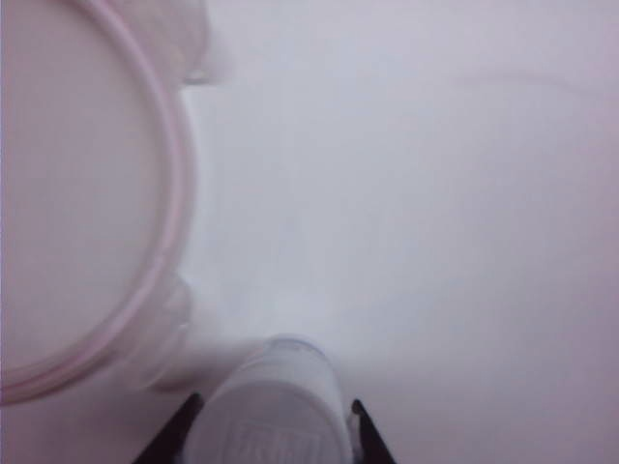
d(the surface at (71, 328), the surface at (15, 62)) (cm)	9
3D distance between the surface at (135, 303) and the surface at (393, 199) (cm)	10
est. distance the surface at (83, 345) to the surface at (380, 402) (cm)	11
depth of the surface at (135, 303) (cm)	16
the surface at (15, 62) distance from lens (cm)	15
